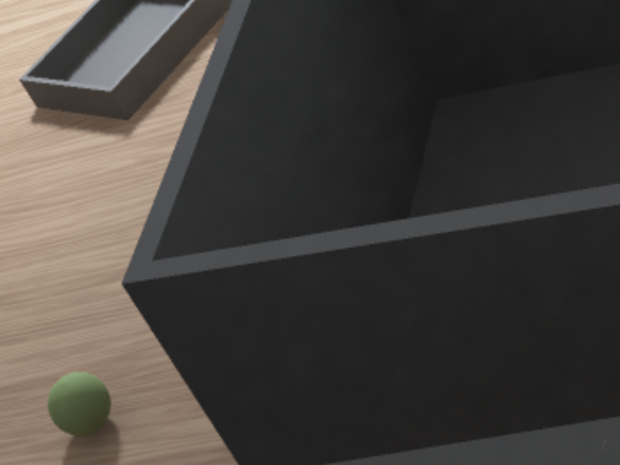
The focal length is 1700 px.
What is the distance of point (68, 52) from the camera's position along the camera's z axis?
1413 millimetres

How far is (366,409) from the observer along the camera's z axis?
31.81 inches

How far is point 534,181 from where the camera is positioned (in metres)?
1.070

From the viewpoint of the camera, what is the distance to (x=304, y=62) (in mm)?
980

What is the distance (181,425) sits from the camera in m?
1.037

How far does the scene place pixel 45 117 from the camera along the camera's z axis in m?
1.384

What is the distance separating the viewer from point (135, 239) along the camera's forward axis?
1203mm

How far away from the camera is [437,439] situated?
81.3 cm
